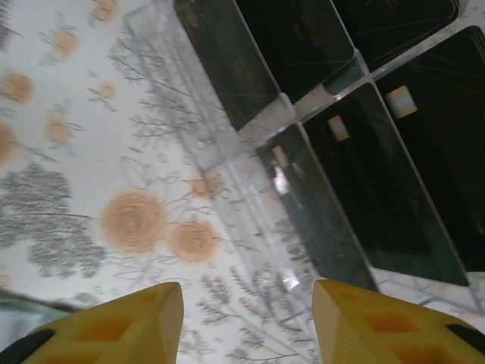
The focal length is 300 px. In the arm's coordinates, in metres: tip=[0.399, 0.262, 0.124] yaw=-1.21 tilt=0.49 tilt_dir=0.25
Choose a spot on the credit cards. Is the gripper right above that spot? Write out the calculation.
Credit cards: at (364, 174)
Where the gripper would land: (236, 241)
Error right in the image ≈ 0.057 m
Error up in the image ≈ 0.040 m
Image right, in the arm's axes = (cos(yaw), sin(yaw)) = (cos(-1.21), sin(-1.21)) = (0.353, -0.936)
Image up, in the arm's axes = (-sin(yaw), cos(yaw)) = (0.936, 0.353)
Move = error right * image right + error up * image up = 0.057 * (0.353, -0.936) + 0.040 * (0.936, 0.353) = (0.058, -0.039) m
New position = tip + move = (0.399, 0.262) + (0.058, -0.039) = (0.457, 0.223) m
Distance to move = sqrt(0.058^2 + (-0.039)^2) = 0.070 m
Lined up (within 0.02 m)? 0.070 >= 0.02, so no
